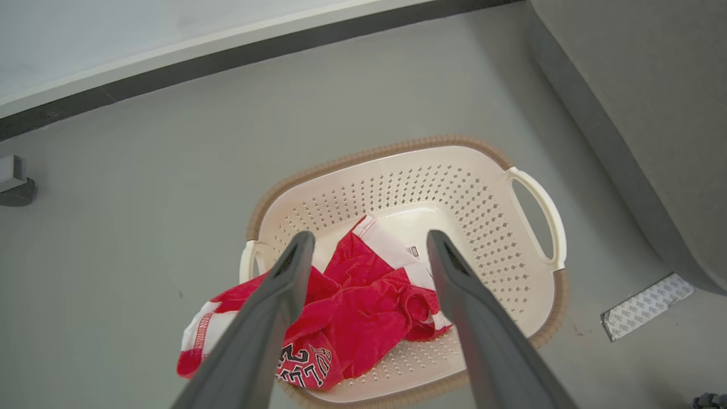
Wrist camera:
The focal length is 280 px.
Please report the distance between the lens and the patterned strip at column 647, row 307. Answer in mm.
Depth: 413 mm.

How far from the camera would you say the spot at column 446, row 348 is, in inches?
Maybe 12.5 in.

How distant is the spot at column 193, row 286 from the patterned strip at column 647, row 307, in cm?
Around 69.9 cm.

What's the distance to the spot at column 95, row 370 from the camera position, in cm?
Around 36.7 cm.

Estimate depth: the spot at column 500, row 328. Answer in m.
Approximately 0.066 m.

